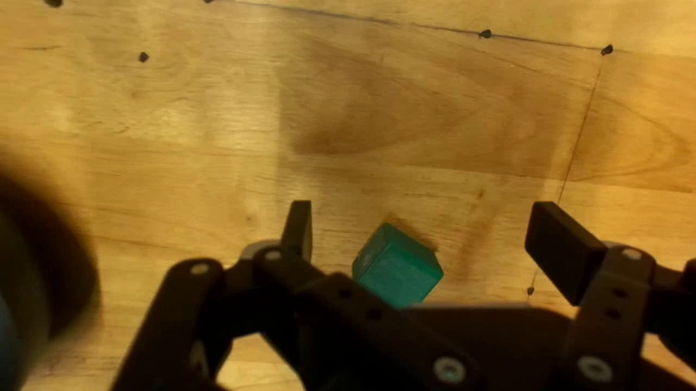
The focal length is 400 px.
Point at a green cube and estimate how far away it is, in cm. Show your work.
Location: (397, 269)
Endpoints: (364, 246), (430, 290)
Span in the image = sqrt((430 - 364)^2 + (290 - 246)^2) = 79 px
Real span ≈ 4.8 cm
Depth = focal length * real span / span in the image = 400 * 4.8 / 79 = 24.3 cm
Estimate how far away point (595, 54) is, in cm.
22.4
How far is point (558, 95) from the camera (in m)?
0.231
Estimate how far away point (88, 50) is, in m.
0.217
